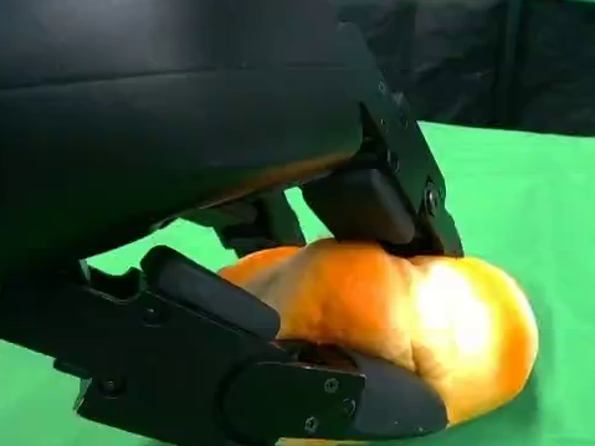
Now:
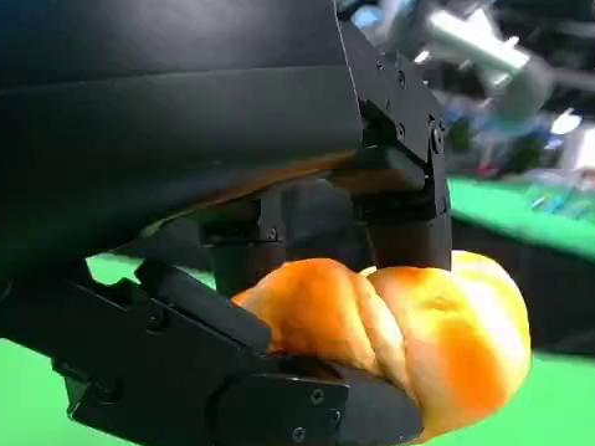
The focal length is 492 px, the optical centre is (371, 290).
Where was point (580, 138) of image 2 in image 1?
out of view
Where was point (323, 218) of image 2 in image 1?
[443, 44]
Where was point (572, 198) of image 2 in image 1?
out of view
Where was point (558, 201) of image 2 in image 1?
out of view
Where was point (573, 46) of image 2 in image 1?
out of view
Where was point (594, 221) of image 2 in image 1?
out of view
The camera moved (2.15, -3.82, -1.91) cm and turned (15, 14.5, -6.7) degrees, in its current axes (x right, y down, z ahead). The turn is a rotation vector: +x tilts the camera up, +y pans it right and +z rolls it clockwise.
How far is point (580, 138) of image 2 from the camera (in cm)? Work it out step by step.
Same point in image 1: out of view, so can't triangulate
Estimated depth: about 180.6 cm
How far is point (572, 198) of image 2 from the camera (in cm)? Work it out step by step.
Same point in image 1: out of view, so can't triangulate
Estimated depth: about 101.0 cm
